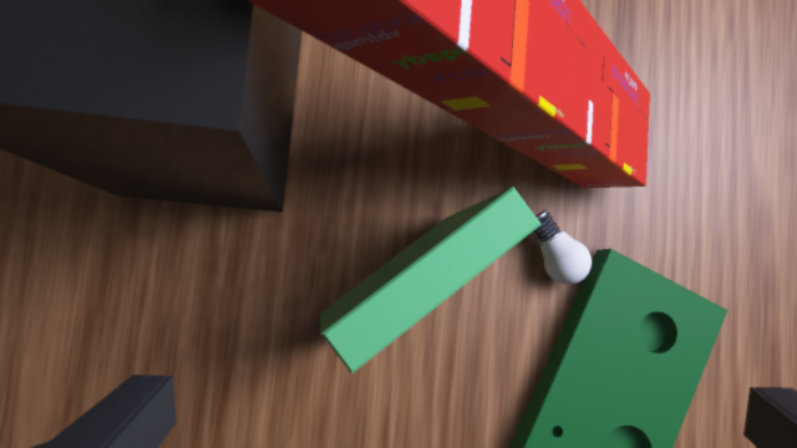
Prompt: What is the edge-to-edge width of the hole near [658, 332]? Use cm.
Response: 2 cm.

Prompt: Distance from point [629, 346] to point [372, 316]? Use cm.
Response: 15 cm.

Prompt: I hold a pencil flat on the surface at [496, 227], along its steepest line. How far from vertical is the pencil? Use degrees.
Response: 90°.

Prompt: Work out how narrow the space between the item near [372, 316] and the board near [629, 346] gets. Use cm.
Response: 6 cm.

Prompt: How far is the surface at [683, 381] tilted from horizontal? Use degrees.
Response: 0°.

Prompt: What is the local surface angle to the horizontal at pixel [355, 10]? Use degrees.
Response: 90°.

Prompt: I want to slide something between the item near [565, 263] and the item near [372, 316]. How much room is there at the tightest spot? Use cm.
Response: 3 cm.

